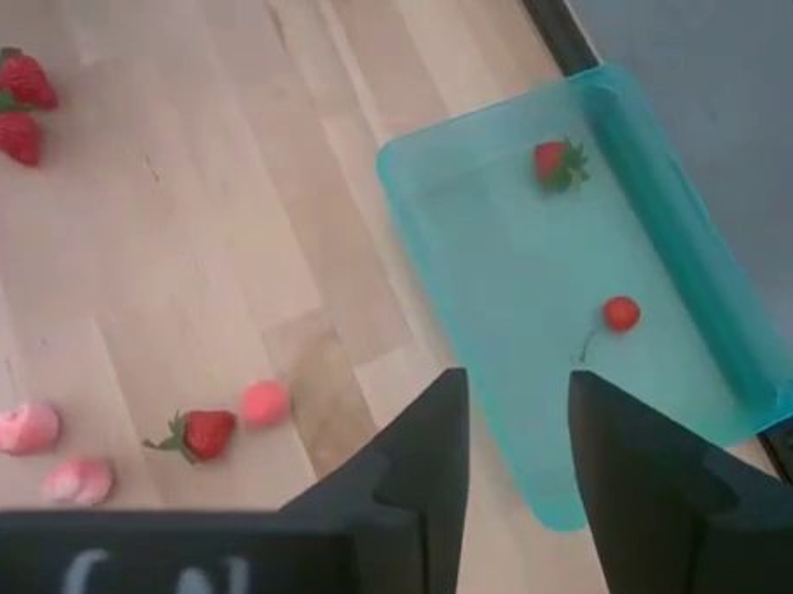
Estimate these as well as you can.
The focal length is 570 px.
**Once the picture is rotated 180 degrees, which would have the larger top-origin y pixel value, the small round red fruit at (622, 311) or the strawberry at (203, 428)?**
the small round red fruit

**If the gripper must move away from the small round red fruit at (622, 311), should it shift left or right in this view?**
left

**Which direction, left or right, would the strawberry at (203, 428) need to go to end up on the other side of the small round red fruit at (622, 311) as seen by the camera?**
right

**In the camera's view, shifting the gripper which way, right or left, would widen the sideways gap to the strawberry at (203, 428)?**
right

